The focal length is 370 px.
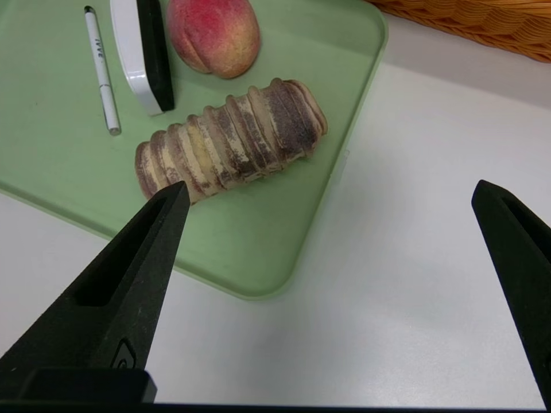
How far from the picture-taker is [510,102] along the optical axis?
0.944 ft

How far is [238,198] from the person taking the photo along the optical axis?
30.9 centimetres

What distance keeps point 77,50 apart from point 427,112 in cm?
33.0

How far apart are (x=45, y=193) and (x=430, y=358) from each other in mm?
349

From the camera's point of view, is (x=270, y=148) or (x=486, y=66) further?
(x=486, y=66)

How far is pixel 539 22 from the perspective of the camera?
0.24m

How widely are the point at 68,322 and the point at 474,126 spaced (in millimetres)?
306

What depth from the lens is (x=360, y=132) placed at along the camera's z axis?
0.30 meters

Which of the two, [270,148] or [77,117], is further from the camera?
[77,117]

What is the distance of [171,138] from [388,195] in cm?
17.2

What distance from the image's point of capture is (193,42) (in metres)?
0.28

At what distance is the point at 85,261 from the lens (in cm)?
32.4

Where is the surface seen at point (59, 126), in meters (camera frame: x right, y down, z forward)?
(-0.198, -0.074, 0.354)

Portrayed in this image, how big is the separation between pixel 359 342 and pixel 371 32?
258mm

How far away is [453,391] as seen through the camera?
0.25 meters

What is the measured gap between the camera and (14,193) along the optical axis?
34.8 cm

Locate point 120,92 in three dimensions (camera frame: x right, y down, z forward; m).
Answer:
(-0.141, -0.105, 0.350)

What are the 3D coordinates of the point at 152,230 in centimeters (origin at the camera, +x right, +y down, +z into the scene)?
(-3.2, 0.6, 10.0)

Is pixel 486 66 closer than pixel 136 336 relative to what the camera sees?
No

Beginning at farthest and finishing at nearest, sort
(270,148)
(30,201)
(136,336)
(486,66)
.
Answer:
(30,201) → (486,66) → (270,148) → (136,336)

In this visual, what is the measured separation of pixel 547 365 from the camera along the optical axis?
0.07 m

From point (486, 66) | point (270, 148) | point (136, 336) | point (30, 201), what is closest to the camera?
point (136, 336)

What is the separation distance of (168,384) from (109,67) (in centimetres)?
28.6
